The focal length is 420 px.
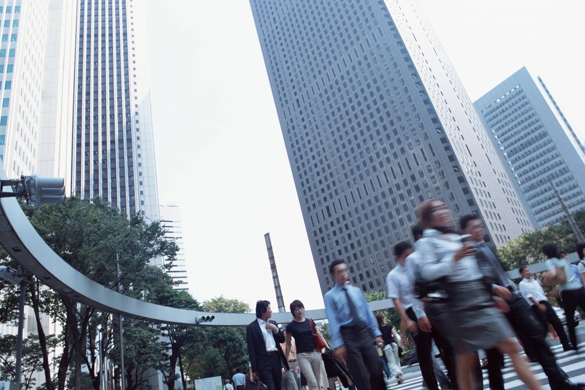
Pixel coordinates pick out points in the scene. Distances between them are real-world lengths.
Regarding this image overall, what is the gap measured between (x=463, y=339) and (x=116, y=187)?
79358mm

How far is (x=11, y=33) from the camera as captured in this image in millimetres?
53476

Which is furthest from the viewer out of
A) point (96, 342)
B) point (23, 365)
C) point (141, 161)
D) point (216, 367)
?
point (141, 161)

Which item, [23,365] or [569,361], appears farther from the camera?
[23,365]

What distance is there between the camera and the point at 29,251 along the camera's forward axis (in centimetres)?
1041

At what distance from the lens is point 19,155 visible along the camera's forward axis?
4974cm

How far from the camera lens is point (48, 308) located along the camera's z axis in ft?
61.0

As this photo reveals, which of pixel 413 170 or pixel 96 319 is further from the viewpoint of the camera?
pixel 413 170

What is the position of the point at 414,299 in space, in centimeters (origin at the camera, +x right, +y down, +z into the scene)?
(105, 90, 361)

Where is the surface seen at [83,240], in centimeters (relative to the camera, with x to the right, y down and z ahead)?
(-850, 187, 1663)

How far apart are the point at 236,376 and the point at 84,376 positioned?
3288cm

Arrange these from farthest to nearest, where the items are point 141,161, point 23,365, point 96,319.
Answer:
point 141,161 > point 23,365 > point 96,319

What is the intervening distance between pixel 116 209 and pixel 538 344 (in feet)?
67.1

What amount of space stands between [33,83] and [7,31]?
311 inches

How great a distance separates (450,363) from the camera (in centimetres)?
399

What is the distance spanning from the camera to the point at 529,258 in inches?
1721

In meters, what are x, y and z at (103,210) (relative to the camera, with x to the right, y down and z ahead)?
(-9.21, 0.75, 19.95)

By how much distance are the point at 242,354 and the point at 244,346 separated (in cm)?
89

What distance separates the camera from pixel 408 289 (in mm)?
4001

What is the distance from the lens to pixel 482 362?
7.13 meters

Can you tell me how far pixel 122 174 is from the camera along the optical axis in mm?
76235

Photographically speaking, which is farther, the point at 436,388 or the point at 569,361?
the point at 569,361

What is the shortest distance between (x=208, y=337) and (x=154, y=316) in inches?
907
